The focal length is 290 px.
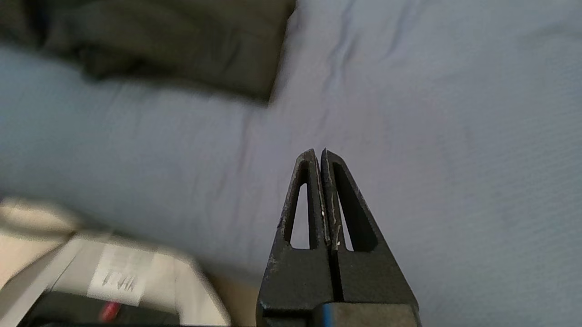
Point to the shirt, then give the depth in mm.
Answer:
(172, 41), 302 mm

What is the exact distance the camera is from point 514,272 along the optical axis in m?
0.25

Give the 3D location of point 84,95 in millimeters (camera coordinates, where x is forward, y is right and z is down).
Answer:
(328, -234, -78)

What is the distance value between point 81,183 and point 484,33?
19.14 inches

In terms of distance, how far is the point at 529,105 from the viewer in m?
0.29

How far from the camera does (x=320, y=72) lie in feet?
1.05

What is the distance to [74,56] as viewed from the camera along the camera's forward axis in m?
0.31

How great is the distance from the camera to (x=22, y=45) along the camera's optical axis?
33.8 centimetres

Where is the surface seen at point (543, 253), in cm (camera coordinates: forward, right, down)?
(24.8, 21.6, 7.6)

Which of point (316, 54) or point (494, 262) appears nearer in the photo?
point (494, 262)

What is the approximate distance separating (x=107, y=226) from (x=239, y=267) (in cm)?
17.1

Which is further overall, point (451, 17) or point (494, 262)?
point (451, 17)

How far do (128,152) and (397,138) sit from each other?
278 mm

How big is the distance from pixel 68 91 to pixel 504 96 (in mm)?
474

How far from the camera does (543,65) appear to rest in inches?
12.28

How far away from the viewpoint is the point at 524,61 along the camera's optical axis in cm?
31.5

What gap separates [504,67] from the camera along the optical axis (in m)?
0.31
